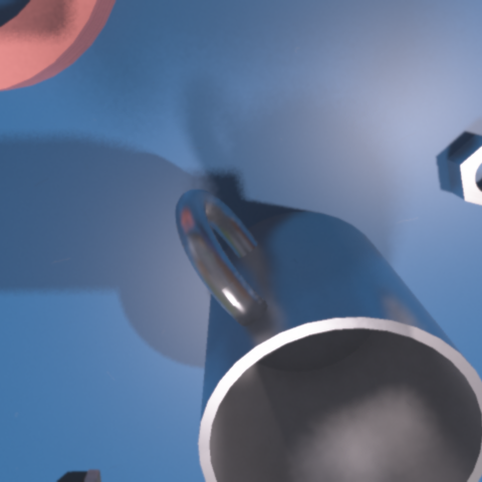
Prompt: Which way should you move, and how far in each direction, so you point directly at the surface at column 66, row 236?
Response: Left by 8.8 cm and up by 1.0 cm.

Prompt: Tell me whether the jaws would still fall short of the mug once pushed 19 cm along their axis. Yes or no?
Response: No.

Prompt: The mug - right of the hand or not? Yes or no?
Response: Yes.

